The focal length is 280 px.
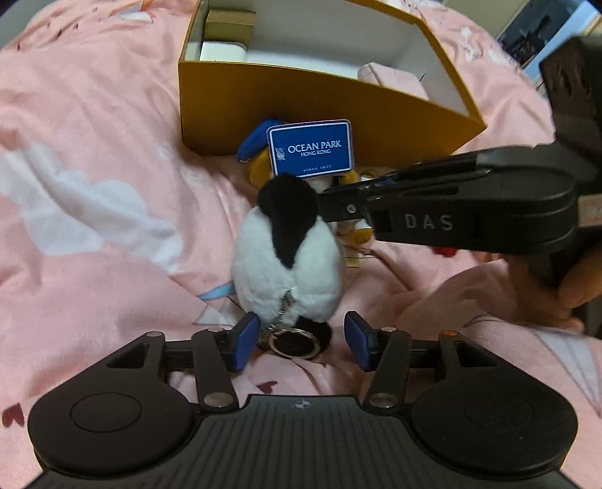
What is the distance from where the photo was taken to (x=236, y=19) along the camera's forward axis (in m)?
0.24

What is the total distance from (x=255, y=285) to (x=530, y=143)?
1.193 ft

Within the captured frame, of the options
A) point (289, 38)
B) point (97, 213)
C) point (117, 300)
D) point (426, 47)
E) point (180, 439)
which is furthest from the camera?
point (289, 38)

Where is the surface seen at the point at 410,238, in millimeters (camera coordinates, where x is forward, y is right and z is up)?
(109, 44, 6)

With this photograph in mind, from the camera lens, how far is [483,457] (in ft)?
0.12

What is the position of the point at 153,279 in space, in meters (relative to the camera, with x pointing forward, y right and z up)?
(0.152, -0.089, -0.016)

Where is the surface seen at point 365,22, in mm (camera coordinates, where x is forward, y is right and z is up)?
(289, 88, 323)

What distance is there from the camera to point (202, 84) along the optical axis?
0.17 m

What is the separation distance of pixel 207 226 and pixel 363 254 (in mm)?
143

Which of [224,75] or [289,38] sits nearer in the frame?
[224,75]

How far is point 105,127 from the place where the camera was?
15.9cm

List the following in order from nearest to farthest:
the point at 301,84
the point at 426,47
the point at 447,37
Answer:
the point at 301,84
the point at 426,47
the point at 447,37

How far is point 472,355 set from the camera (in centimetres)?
7.8

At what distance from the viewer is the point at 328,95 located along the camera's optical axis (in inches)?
7.60

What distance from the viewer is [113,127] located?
16.3cm

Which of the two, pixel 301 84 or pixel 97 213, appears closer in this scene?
pixel 97 213

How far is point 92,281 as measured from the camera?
118 millimetres

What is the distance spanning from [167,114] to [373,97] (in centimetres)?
18.3

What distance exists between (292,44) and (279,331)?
1.273 feet

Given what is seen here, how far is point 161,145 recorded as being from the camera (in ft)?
0.61

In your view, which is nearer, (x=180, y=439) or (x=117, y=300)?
(x=180, y=439)

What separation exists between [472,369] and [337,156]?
0.17 meters

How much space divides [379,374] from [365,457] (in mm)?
32
